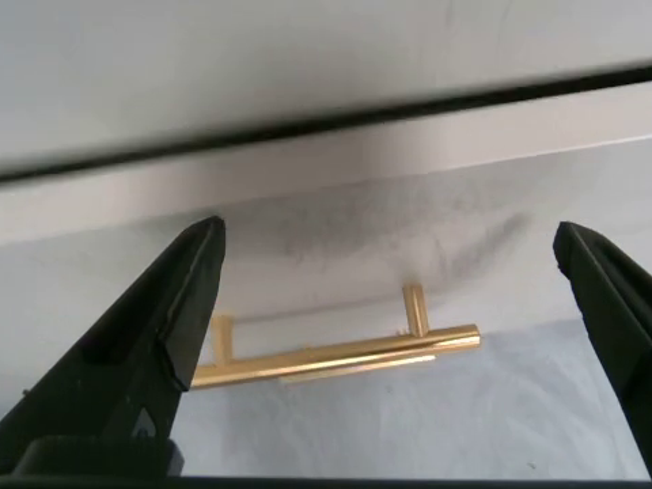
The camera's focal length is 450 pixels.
Depth of the spot at pixel (530, 423) from the viewer in inches?
23.2
Is the gap between the camera and the spot at pixel (511, 378) smaller than 10 inches? Yes or no?
no
Please give distance of the spot at pixel (530, 423) from the spot at pixel (485, 436). Report lengths in inches.
2.6
How far is the spot at pixel (591, 402) from me, looking through this camera in inches?
22.9
Estimate the distance from the camera to the spot at pixel (592, 438). Report lengths in inches.
22.3
Depth estimate for the spot at pixel (447, 409), please. Report lengths in inches.
24.3
how far away is the spot at pixel (348, 406) from the camera in this shot
Report lengths in inches.
25.5
